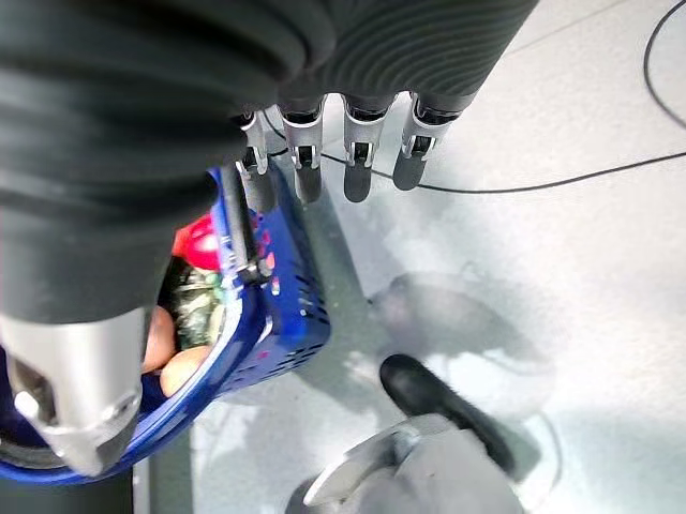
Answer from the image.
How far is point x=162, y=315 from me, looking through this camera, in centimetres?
Point x=162, y=315 lies at roughly 42.2cm from the camera.
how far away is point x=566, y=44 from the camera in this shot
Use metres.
The estimated depth of point x=566, y=44 from the camera is 0.591m.
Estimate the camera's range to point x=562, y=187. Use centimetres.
The z-distance from the camera to point x=562, y=187 is 53.4cm.
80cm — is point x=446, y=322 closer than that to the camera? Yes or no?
yes
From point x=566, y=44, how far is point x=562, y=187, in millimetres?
In the real scene, point x=566, y=44 and point x=562, y=187 are separated by 278mm, point to point.
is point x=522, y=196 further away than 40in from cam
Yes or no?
no
